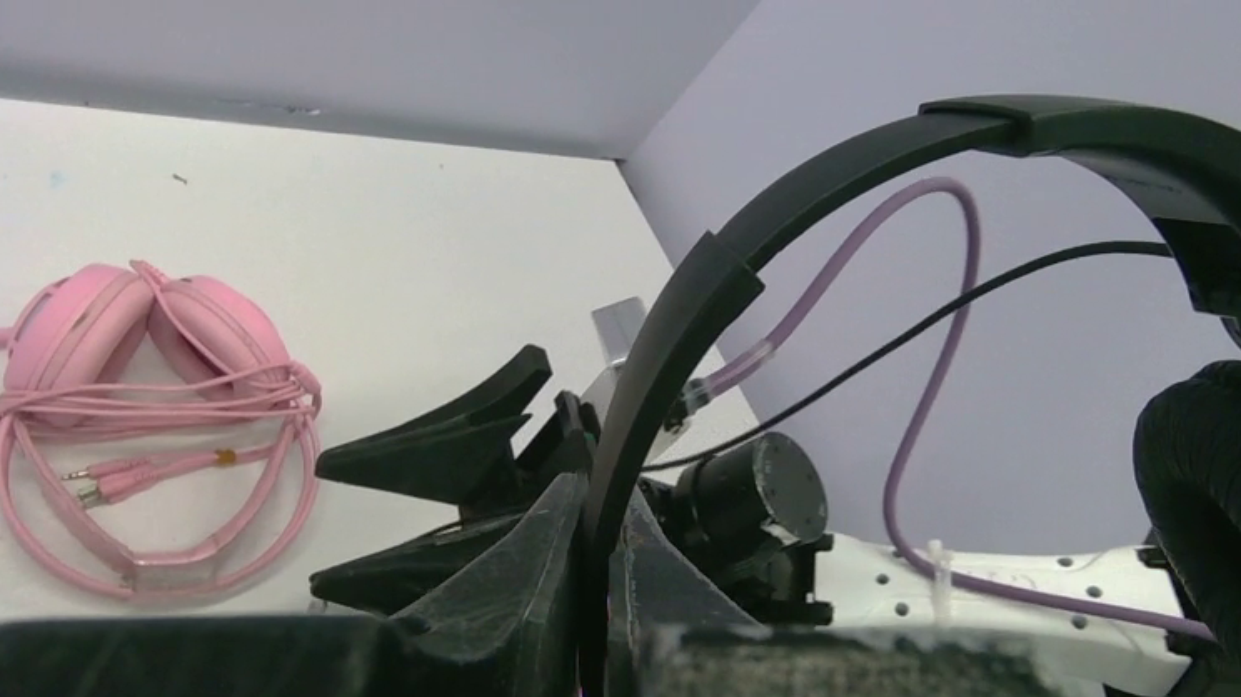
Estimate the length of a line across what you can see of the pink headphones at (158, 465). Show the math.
True size ≈ 21.3 cm
Edges: (141, 263), (170, 595)
Size in the image = √((170 − 141)² + (595 − 263)²) = 333 px
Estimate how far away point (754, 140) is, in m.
0.924
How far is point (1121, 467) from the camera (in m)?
0.701
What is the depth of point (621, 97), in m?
0.936
